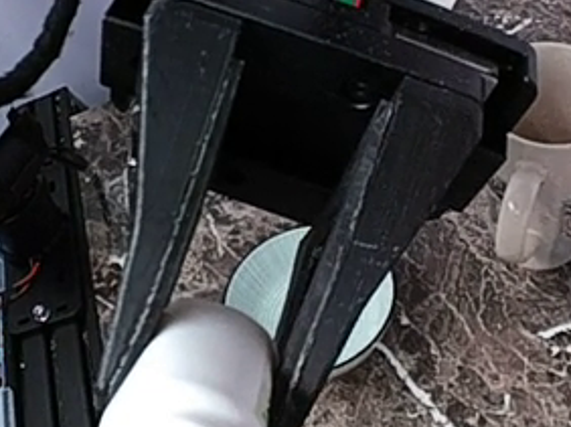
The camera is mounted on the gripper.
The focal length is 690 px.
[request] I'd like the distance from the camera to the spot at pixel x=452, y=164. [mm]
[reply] about 137 millimetres
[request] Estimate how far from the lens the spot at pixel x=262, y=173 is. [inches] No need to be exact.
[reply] about 7 inches
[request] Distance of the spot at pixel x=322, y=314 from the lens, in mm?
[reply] about 128 millimetres
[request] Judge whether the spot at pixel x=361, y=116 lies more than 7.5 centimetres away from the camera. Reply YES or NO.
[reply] YES
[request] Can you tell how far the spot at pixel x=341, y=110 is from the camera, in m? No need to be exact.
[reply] about 0.15 metres
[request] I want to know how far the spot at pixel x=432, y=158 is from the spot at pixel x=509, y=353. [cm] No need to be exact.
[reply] about 35 centimetres
